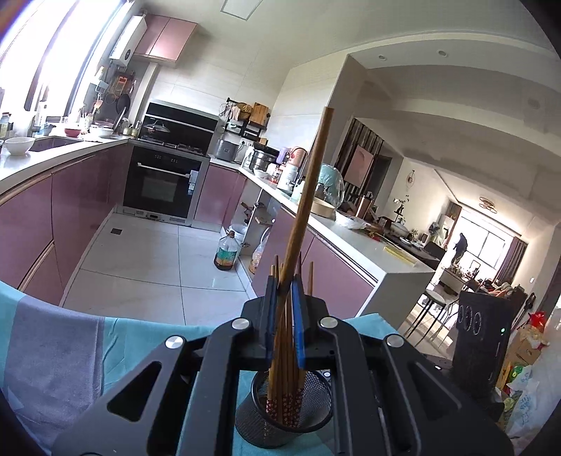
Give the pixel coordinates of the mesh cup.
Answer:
[256, 420]

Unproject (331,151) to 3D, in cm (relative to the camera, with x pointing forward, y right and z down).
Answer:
(184.3, 43.9, -68.2)

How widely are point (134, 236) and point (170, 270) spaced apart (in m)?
0.55

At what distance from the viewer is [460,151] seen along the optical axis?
2249 millimetres

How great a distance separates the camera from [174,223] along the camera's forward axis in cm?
216.7

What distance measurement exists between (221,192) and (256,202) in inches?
27.79

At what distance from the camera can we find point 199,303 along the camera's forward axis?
50.88 inches

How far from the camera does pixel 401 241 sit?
2016mm

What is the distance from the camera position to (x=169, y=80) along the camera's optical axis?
6.188 ft

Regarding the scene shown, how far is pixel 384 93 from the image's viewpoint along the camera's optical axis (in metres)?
2.15

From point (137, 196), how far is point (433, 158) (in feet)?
16.05

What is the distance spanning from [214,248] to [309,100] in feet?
5.74

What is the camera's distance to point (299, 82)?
2127mm

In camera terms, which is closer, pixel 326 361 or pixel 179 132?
pixel 326 361

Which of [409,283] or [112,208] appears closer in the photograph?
[409,283]

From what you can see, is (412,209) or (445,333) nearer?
(445,333)

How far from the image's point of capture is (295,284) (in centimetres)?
10.8

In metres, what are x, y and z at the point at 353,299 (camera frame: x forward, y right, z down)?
(0.756, 0.267, 0.276)
